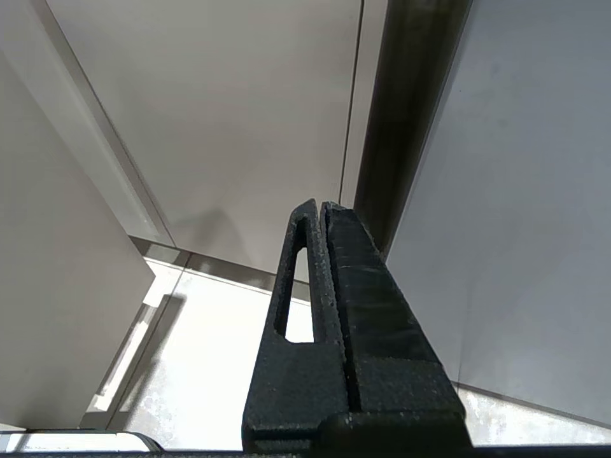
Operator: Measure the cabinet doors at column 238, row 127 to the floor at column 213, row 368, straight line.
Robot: Somewhere around 515 mm.
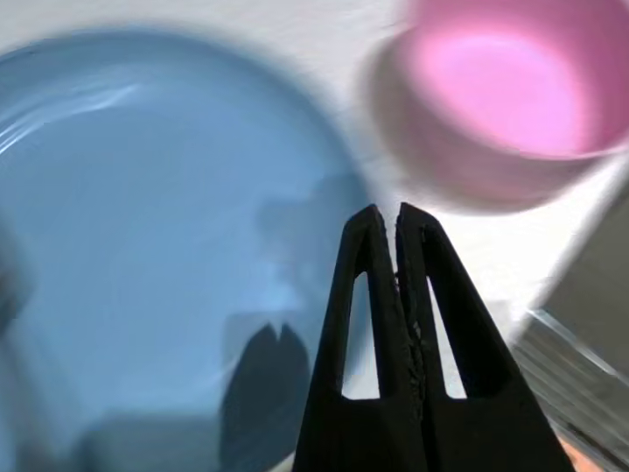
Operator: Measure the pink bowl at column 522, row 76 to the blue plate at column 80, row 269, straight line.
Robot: Somewhere around 224 mm.
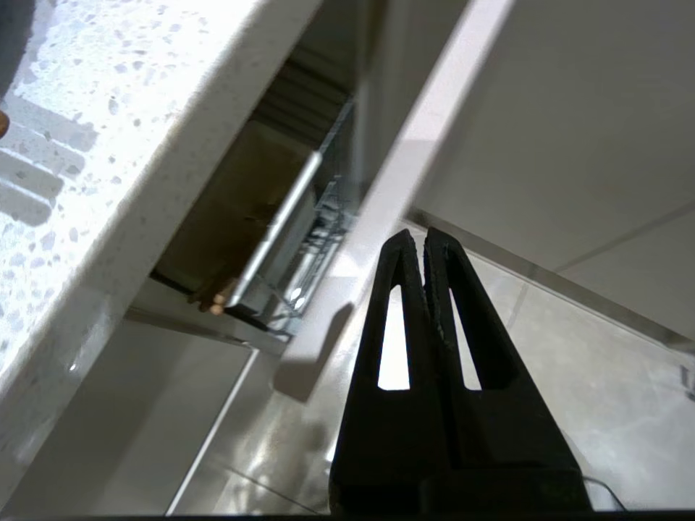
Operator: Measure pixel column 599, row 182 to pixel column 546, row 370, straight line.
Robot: Somewhere around 507 mm.
